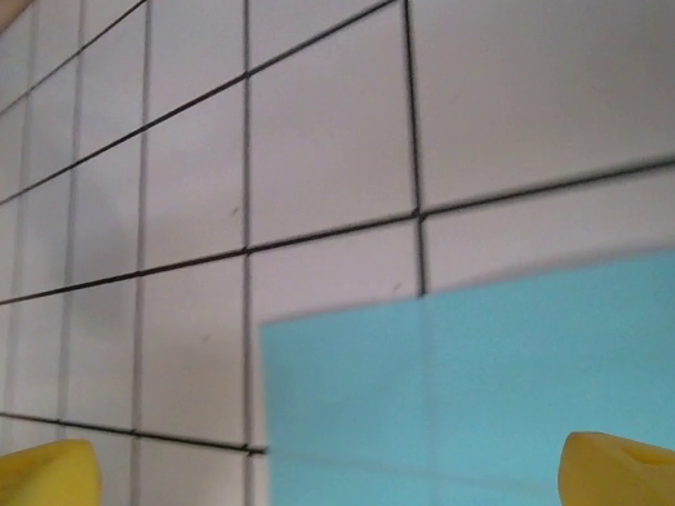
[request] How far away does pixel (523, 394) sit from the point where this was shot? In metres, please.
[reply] 0.173 metres
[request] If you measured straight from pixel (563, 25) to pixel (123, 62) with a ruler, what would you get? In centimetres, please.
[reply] 31.0 centimetres
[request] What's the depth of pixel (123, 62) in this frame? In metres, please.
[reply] 0.374 metres
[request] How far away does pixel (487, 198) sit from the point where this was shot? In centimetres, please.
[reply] 19.1 centimetres
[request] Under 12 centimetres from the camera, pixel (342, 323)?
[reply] nope
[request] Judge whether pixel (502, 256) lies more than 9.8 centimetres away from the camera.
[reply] yep
